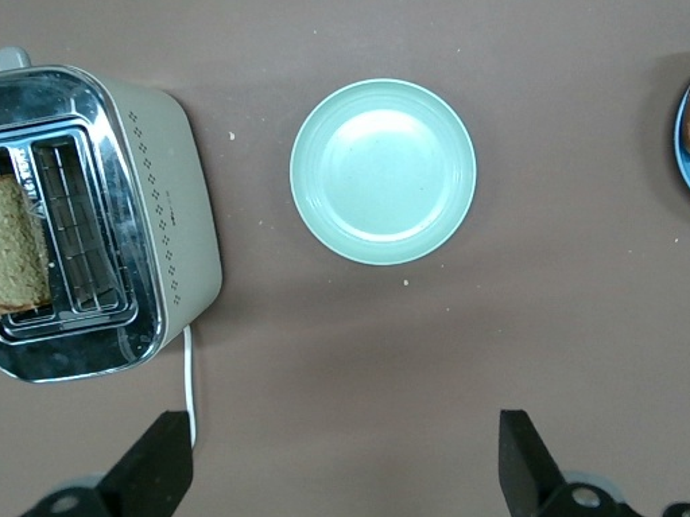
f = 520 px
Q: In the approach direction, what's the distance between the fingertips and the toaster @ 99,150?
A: 24.2 centimeters or so.
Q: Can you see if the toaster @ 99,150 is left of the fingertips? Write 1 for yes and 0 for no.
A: 1
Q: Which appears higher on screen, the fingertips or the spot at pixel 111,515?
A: In the frame, the fingertips appear higher than the spot at pixel 111,515.
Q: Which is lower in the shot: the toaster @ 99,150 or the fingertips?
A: The fingertips are lower in the shot.
